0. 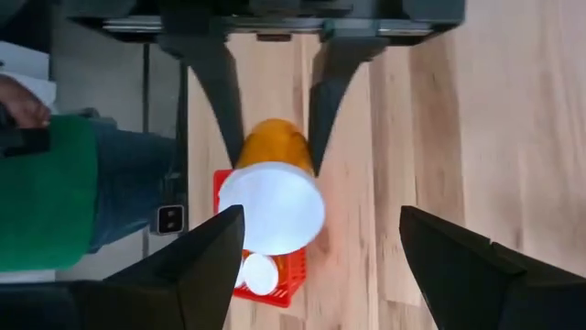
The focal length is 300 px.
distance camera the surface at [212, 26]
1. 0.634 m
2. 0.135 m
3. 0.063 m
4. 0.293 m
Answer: 2
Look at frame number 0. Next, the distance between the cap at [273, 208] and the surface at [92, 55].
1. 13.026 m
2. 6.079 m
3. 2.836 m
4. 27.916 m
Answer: 3
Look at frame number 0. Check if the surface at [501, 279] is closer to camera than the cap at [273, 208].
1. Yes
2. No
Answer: 1
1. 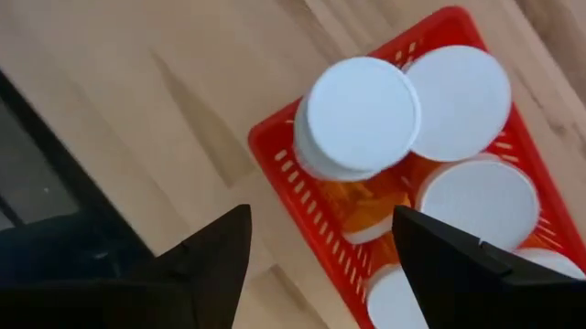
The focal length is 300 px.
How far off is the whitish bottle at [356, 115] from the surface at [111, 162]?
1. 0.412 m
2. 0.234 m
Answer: 2
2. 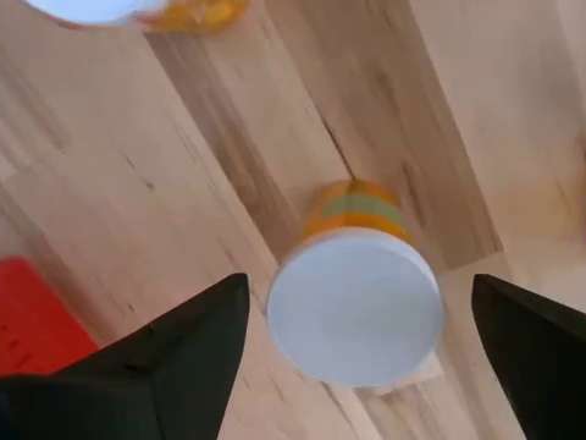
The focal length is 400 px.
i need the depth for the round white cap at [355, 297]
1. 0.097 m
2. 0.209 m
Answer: 1
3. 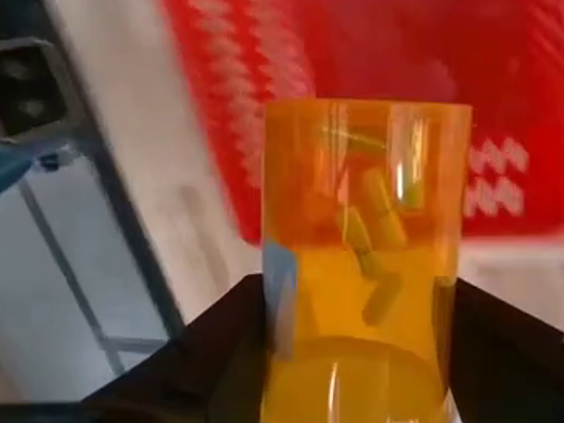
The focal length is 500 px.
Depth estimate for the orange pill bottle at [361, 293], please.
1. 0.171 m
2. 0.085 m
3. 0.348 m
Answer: 2
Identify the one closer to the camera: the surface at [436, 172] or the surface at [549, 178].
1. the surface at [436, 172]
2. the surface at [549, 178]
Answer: 1
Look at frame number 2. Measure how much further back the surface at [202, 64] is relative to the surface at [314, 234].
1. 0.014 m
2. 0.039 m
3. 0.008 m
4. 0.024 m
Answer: 2
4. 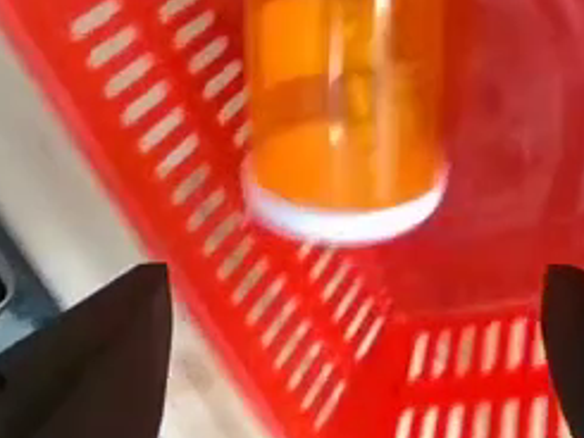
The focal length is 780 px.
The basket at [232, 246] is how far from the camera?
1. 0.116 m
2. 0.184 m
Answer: 2
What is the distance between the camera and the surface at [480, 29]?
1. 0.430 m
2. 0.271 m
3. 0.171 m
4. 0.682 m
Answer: 3
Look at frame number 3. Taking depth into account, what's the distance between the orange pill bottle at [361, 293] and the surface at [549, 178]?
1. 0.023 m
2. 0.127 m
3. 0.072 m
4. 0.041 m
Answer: 2
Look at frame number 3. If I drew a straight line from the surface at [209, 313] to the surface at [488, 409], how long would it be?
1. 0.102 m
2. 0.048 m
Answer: 2
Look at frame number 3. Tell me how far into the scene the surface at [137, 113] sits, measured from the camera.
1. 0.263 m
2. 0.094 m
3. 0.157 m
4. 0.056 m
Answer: 1
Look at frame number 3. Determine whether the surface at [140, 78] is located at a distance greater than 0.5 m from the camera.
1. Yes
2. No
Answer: 2
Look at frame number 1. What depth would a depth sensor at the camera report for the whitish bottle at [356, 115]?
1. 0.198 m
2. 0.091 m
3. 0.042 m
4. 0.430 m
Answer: 2
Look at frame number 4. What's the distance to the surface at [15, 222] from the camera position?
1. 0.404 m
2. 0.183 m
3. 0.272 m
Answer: 3
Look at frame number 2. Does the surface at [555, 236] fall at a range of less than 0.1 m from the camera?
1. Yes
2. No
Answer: 2
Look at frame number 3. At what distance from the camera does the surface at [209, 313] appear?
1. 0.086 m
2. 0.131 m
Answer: 1
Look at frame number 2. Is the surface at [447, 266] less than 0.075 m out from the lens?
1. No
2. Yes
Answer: 1
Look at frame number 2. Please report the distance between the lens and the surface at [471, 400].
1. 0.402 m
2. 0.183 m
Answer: 2
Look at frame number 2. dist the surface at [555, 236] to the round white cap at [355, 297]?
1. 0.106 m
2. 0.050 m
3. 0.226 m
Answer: 1
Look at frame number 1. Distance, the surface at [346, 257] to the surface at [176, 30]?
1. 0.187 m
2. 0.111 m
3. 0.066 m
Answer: 1
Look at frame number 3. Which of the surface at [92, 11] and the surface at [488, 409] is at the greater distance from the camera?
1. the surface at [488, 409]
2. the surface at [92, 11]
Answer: 2
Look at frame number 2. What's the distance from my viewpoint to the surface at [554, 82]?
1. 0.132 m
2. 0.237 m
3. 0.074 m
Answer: 1
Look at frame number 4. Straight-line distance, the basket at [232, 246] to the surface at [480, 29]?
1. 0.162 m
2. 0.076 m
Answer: 2
